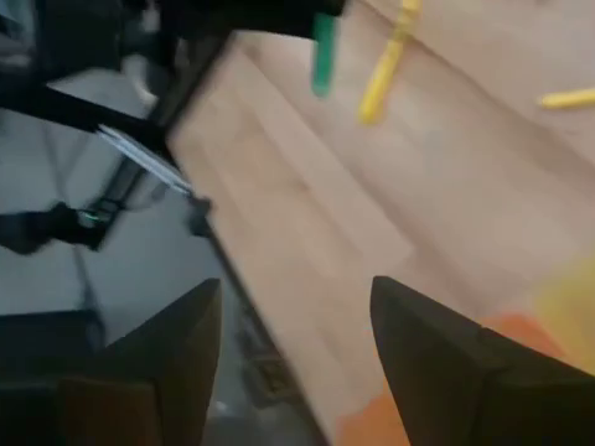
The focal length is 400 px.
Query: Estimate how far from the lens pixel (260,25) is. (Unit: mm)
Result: Approximately 212 millimetres.
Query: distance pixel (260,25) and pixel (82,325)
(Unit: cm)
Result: Approximately 251.2 centimetres.
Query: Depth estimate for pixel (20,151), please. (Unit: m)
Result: Approximately 3.667 metres.
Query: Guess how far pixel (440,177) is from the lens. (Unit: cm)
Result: Approximately 37.9 centimetres.
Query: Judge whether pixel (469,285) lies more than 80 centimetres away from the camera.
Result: No.
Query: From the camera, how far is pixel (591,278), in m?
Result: Approximately 0.306 metres.
